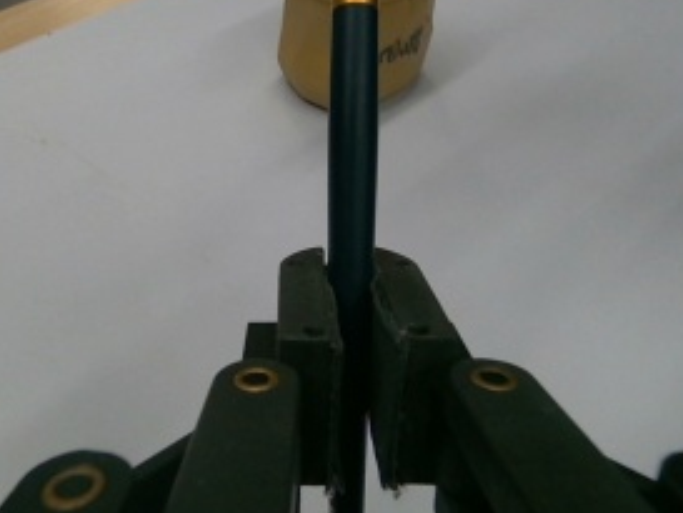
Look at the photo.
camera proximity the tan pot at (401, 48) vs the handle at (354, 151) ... handle
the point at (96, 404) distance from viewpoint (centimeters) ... 18.8
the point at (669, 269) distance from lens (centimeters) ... 24.0
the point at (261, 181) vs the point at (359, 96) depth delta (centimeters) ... 18.3
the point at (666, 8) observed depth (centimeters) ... 37.3
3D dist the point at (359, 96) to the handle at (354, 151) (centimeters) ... 0.8
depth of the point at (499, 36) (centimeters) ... 34.7
